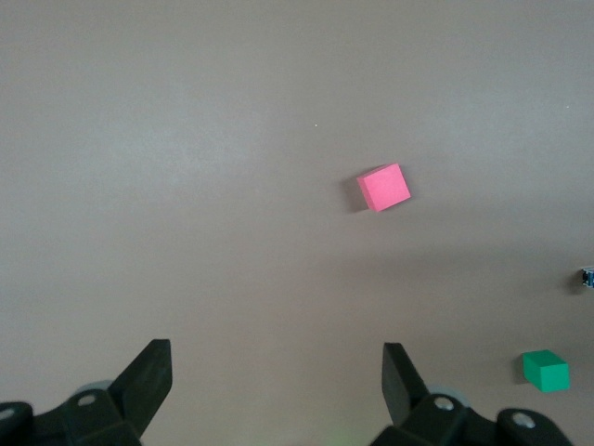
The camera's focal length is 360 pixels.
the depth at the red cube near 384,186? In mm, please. 571 mm
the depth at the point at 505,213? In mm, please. 639 mm
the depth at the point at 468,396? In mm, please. 688 mm
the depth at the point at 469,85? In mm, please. 607 mm
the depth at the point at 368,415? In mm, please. 692 mm
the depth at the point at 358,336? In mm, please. 669 mm
